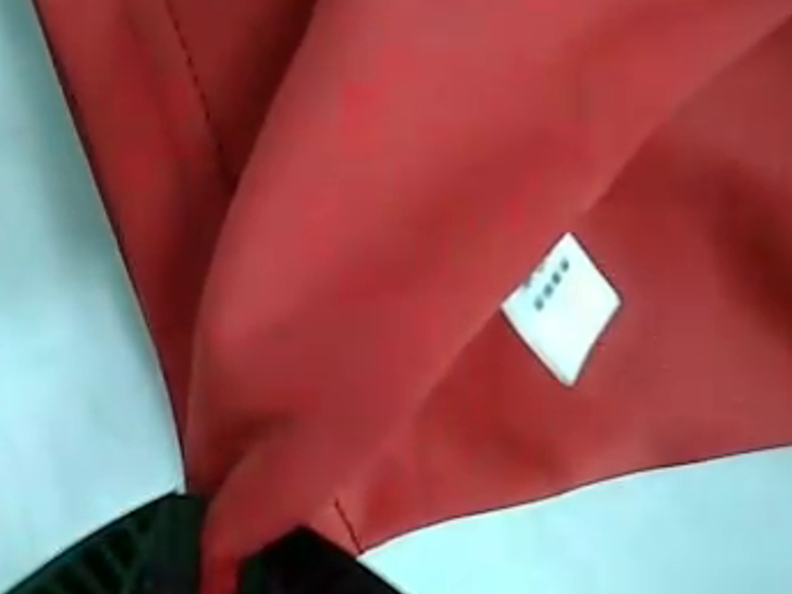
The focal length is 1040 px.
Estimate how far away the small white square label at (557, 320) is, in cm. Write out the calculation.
Actual size ≈ 1.5 cm
Edges: (532, 349), (600, 274)
Size in the image = √((600 - 532)² + (349 - 274)²) = 101 px
Distance from the camera = focal length · actual size / size in the image = 1040 · 1.5 / 101 = 15.4 cm
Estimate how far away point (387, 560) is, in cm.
19.2
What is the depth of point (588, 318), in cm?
16.4
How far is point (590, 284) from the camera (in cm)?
16.2
